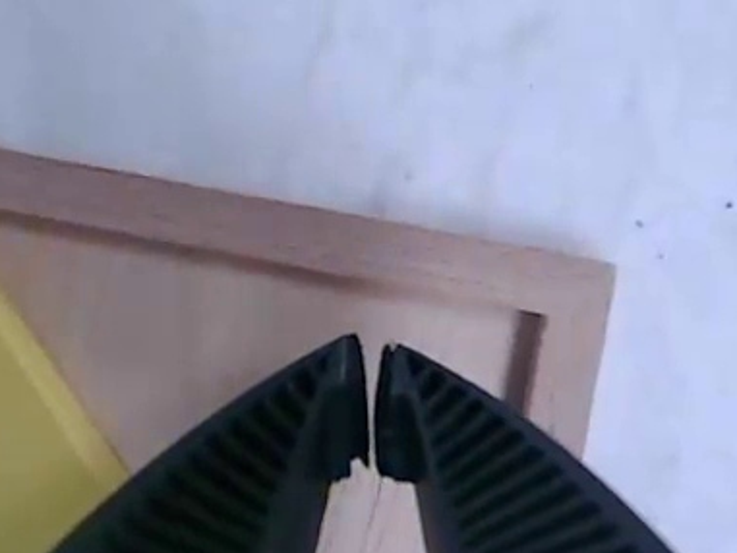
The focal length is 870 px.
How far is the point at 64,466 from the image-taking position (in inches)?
5.93

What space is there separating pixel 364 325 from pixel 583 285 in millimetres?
38

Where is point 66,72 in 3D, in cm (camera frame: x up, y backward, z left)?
(3.5, -15.1, 5.1)

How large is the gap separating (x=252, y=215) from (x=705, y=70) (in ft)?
0.265

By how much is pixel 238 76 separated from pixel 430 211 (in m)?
0.040

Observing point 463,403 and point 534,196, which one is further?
point 534,196

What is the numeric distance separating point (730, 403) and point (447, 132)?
0.221 feet

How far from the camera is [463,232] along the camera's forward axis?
14.9 centimetres

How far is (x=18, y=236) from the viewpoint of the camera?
153 millimetres

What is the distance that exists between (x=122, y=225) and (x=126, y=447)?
0.038 metres

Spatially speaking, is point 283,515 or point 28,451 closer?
point 283,515

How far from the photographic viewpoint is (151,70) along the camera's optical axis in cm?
15.0

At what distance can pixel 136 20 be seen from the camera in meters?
0.150

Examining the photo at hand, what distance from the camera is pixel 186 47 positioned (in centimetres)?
15.0

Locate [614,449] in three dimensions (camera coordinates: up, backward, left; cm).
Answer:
(-3.0, -15.0, -4.2)

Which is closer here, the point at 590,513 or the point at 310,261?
the point at 590,513

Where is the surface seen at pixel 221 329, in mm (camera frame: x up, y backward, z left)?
(-9, -152, 25)

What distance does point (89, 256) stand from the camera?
6.00 inches

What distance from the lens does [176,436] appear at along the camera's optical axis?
0.154 m

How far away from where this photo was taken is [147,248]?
0.151 meters
